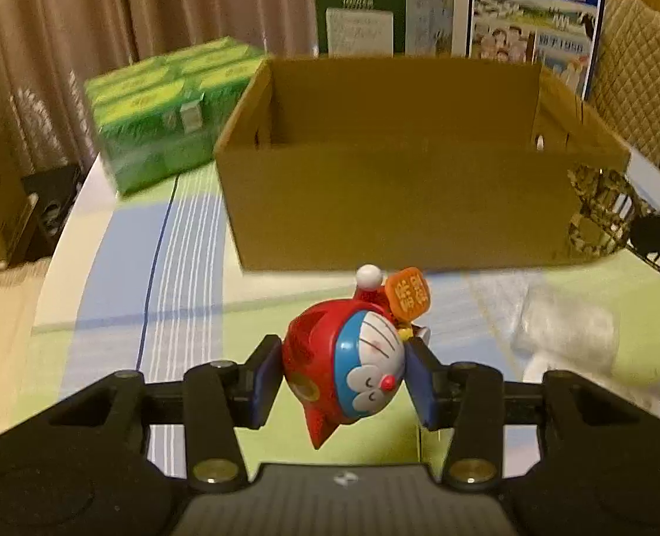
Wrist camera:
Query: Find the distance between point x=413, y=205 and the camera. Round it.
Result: Maybe 13 in.
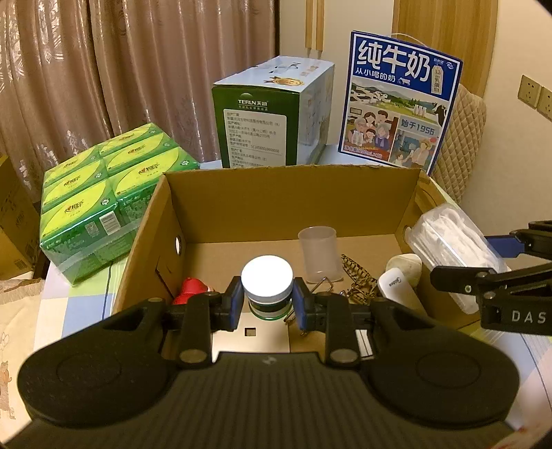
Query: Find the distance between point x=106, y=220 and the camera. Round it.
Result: Maybe 12 in.
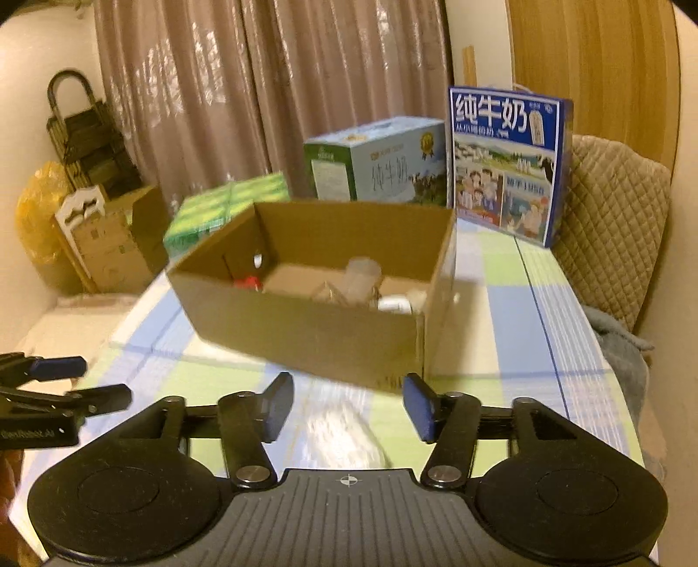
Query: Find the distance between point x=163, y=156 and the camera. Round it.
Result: Maybe 59 in.
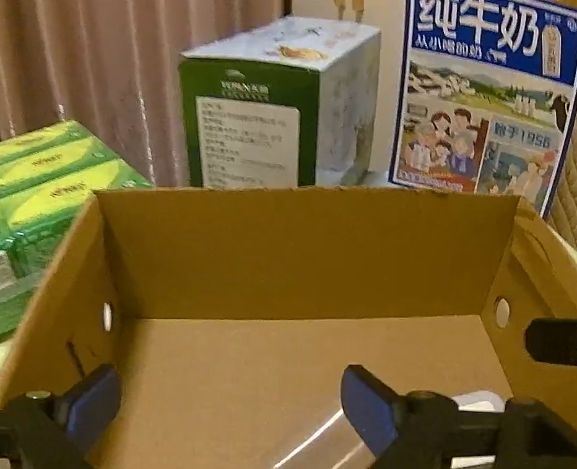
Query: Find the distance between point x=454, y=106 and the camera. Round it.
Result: Maybe 21 in.
